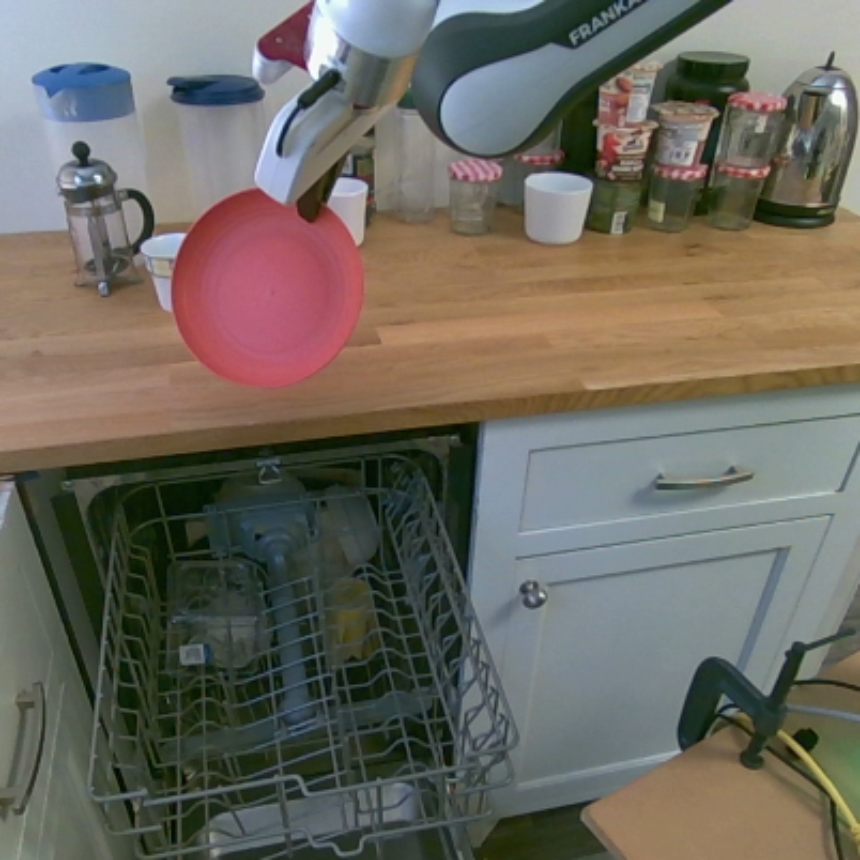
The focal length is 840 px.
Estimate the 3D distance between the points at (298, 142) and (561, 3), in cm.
22.3
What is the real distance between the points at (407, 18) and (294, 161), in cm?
12.9
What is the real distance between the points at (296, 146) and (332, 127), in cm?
3.7
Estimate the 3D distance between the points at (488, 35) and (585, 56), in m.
0.060
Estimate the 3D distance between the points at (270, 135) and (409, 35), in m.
0.125
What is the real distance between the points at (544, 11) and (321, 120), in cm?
20.0
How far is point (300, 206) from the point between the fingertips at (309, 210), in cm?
1.4
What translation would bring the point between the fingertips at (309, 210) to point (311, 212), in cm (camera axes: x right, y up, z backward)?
0.3, -0.7, 1.4
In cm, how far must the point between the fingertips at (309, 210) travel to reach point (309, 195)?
3.5
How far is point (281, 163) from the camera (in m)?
0.657
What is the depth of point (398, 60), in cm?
62.5
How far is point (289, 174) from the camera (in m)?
0.661
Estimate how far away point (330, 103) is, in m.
0.650
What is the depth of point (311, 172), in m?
0.683
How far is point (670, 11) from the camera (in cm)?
49.0
